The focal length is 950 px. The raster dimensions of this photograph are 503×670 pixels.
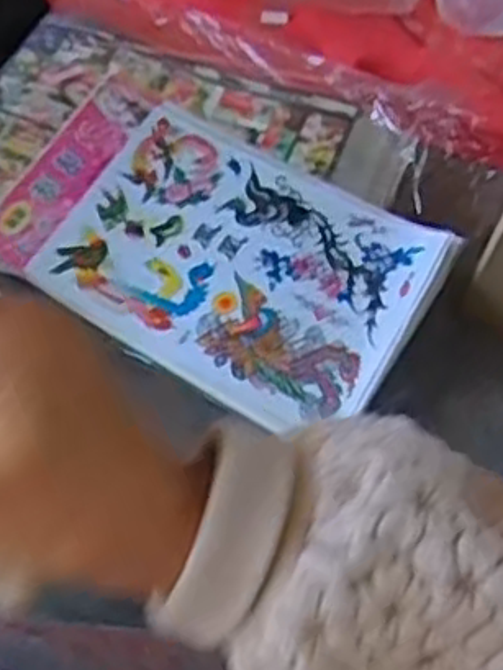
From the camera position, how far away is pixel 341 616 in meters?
0.252

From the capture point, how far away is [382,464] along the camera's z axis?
26.8cm

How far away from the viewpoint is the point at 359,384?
2.023 ft

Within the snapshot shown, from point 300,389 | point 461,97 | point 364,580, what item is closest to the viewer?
point 364,580

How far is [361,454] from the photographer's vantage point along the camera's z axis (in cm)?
27.6

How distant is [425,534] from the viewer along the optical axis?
255 mm

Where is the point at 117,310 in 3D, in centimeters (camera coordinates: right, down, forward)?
(-9.0, -1.6, 65.1)

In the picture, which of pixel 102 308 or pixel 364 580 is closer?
pixel 364 580

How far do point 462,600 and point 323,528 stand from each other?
44 millimetres

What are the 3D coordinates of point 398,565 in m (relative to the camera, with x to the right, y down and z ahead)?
(0.040, 0.063, 0.253)

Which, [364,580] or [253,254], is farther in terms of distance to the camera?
[253,254]

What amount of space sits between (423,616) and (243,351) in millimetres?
387

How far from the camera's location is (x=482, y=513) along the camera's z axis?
0.959 feet

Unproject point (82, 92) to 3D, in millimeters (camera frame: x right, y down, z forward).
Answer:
(-123, -175, 725)

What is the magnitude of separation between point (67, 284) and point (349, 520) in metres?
0.431

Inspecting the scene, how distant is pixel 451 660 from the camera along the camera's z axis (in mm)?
269

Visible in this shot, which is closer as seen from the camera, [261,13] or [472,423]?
[472,423]

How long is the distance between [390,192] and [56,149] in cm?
23.9

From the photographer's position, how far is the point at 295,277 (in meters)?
0.654

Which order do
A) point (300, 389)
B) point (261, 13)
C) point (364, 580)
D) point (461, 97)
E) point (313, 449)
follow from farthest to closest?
1. point (261, 13)
2. point (461, 97)
3. point (300, 389)
4. point (313, 449)
5. point (364, 580)

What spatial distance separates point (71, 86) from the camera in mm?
728

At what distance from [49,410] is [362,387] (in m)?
0.378

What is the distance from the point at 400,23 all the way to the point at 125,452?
613mm
